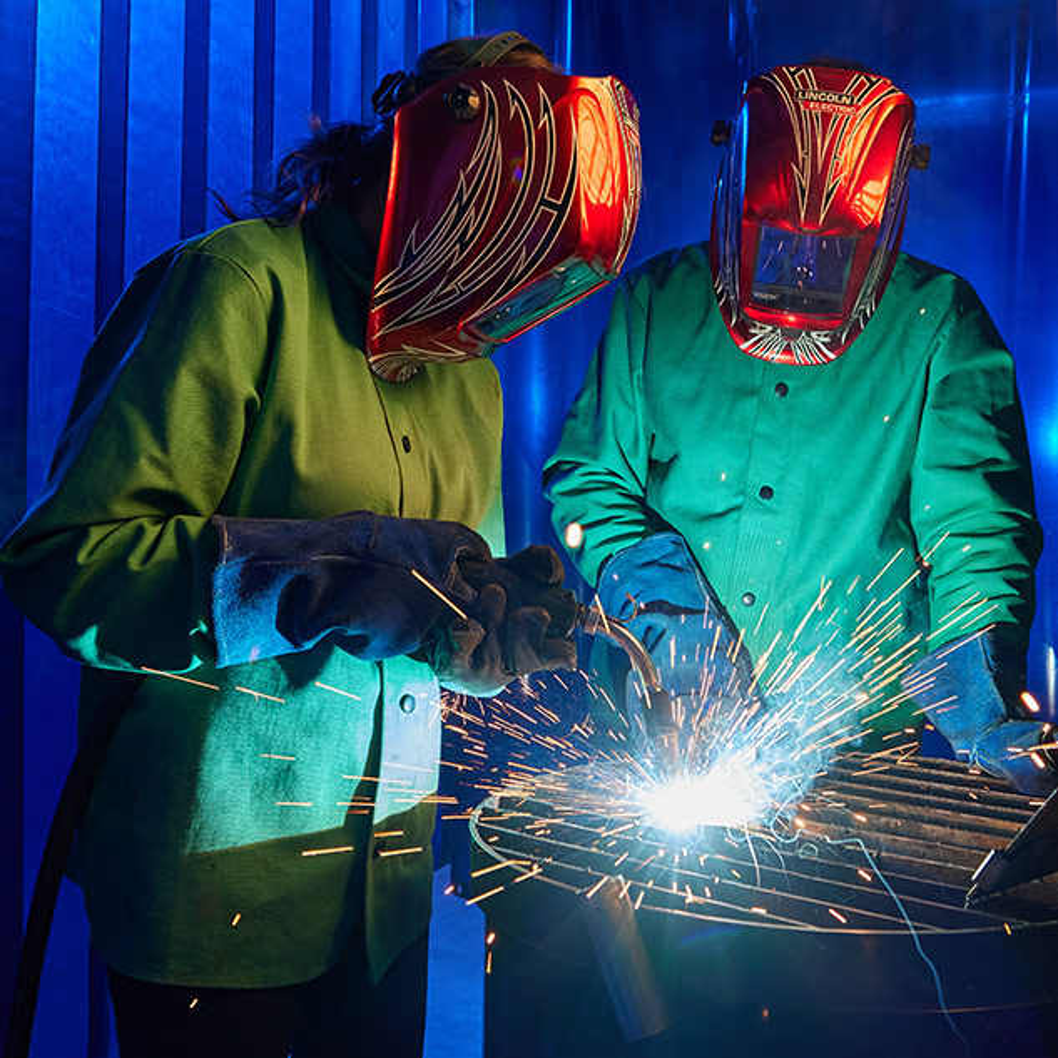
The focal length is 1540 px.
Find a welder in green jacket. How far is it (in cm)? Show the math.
Position in the image: (816, 447)
Endpoints: (751, 81), (871, 747)
Apparent span = √((871 − 751)² + (747 − 81)²) = 677 px
True span ≈ 87.0 cm
Depth = focal length × true span / apparent span = 1540 × 87.0 / 677 = 197.9 cm
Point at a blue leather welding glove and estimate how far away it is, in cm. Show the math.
Position in the image: (376, 595)
Endpoints: (213, 575), (567, 629)
Apparent span = √((567 − 213)² + (629 − 575)²) = 358 px
True span ≈ 30.4 cm
Depth = focal length × true span / apparent span = 1540 × 30.4 / 358 = 130.8 cm
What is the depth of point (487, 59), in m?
1.432
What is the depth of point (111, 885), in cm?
130.6
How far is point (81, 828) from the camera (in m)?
1.341
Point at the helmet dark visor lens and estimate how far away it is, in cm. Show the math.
Position in the image: (801, 271)
Endpoints: (754, 269), (848, 271)
Apparent span = √((848 − 754)² + (271 − 269)²) = 94 px
True span ≈ 10.4 cm
Depth = focal length × true span / apparent span = 1540 × 10.4 / 94 = 170.4 cm
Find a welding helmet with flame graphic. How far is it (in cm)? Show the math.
Position in the image: (498, 213)
Endpoints: (378, 373), (599, 79)
Apparent span = √((599 − 378)² + (373 − 79)²) = 368 px
True span ≈ 33.3 cm
Depth = focal length × true span / apparent span = 1540 × 33.3 / 368 = 139.4 cm
